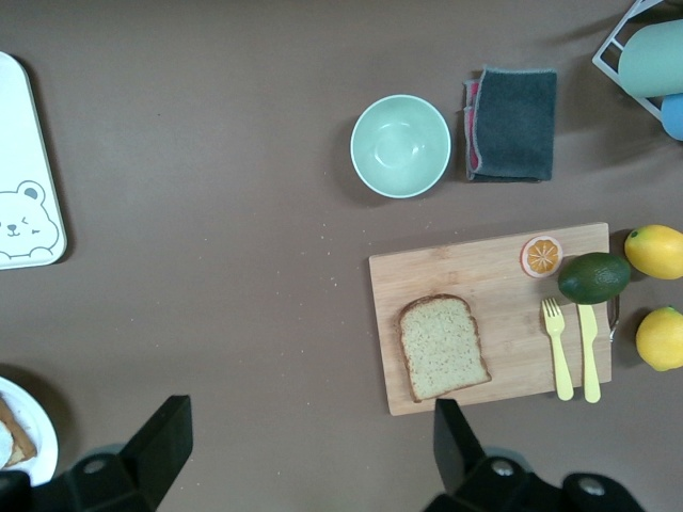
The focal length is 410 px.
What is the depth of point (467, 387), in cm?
59.8
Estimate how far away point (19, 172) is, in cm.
53.0
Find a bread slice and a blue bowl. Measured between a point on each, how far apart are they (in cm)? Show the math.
Bread slice: at (438, 324), depth ≈ 55.6 cm
Blue bowl: at (399, 138), depth ≈ 52.3 cm
Offset in the image plane ≈ 24.8 cm
Depth offset = 55.6 − 52.3 = 3.3 cm
Distance = √(offset in the image plane² + depth offset²) = √(24.8² + 3.3²) = 25.0 cm
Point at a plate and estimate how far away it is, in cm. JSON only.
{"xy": [29, 415], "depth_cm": 58.4}
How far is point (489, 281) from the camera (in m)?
0.566
